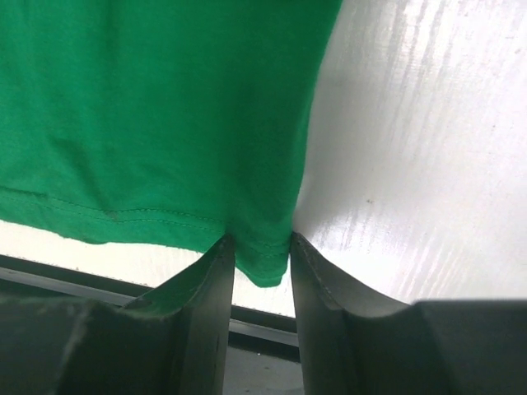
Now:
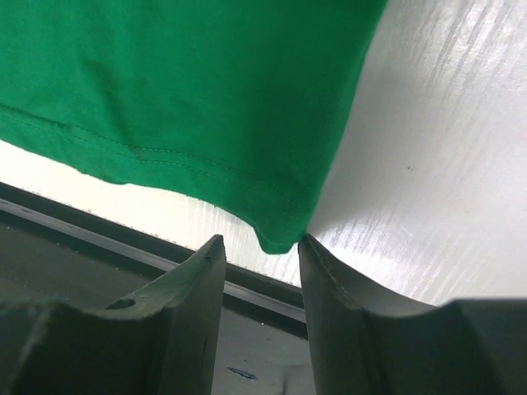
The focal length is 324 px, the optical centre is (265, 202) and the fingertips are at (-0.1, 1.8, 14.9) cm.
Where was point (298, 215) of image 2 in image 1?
[273, 254]
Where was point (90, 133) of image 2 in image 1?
[67, 203]
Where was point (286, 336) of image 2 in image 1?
[284, 363]
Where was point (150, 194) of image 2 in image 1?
[131, 248]
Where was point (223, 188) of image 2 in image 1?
[200, 235]
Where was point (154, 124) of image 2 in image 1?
[126, 188]
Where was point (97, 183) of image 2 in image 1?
[80, 244]
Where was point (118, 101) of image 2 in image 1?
[90, 171]
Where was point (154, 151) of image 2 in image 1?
[129, 212]
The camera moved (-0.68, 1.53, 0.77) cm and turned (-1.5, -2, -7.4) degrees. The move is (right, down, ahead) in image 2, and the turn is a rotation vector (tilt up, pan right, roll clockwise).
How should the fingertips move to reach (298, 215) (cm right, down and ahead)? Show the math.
Same point in image 1: (273, 254)
Lens distortion: small
With the camera's turn undone = (273, 254) rotated by (1.5, 2, 7.4) degrees = (278, 247)
Disparity in y = 247 − 215 = 32 px
Pixels from centre = 247 − 202 = 45 px
Depth = (focal length × move down − pixels from centre × move ahead) ÷ disparity = (324 × 1.53 − 45 × 0.77) ÷ 32 = (495.72 − 34.65) ÷ 32 = 461.07 ÷ 32 = 14.4 cm
Right of the camera = (x − centre x) × depth ÷ focal length = (298 − 265) × 14.4 ÷ 324 = 1.5 cm
Down from the camera = (y − centre y) × depth ÷ focal length = (215 − 202) × 14.4 ÷ 324 = 0.6 cm
Offset = (right, down, depth) − fingertips = (1.5, 0.6, 14.4) − (-0.1, 1.8, 14.9) = (1.6, -1.2, -0.5) cm
Would closing now pinch that exact spot? maybe
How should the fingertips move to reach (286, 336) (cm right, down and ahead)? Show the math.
Same point in image 1: (284, 363)
Lens distortion: small
With the camera's turn undone = (284, 363) rotated by (1.5, 2, 7.4) degrees = (275, 355)
Disparity in y = 355 − 336 = 19 px
Pixels from centre = 355 − 202 = 153 px
Depth = (focal length × move down − pixels from centre × move ahead) ÷ disparity = (324 × 1.53 − 153 × 0.77) ÷ 19 = (495.72 − 117.81) ÷ 19 = 377.91 ÷ 19 = 19.9 cm
Right of the camera = (x − centre x) × depth ÷ focal length = (286 − 265) × 19.9 ÷ 324 = 1.3 cm
Down from the camera = (y − centre y) × depth ÷ focal length = (336 − 202) × 19.9 ÷ 324 = 8.2 cm
Offset = (right, down, depth) − fingertips = (1.3, 8.2, 19.9) − (-0.1, 1.8, 14.9) = (1.4, 6.4, 5.0) cm
Would closing now pinch that exact spot? no
